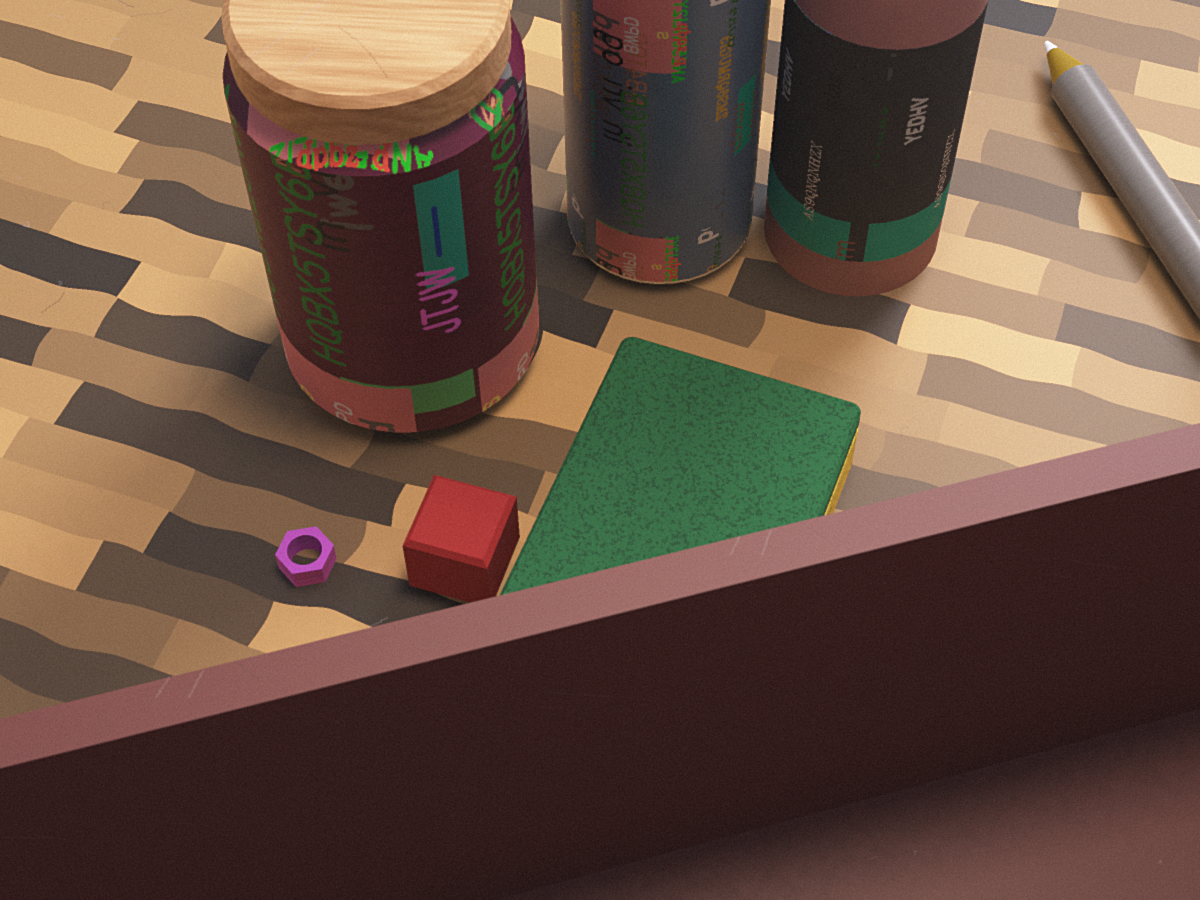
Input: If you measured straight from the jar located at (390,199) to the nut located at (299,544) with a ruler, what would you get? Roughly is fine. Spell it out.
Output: ten centimetres
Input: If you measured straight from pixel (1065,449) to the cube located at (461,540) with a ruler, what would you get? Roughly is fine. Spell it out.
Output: sixteen centimetres
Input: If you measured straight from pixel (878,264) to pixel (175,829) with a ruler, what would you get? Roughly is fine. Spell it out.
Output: twenty-six centimetres
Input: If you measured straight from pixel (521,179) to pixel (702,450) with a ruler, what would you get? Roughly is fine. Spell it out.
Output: eight centimetres
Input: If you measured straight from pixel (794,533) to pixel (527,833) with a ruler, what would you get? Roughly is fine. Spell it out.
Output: ten centimetres
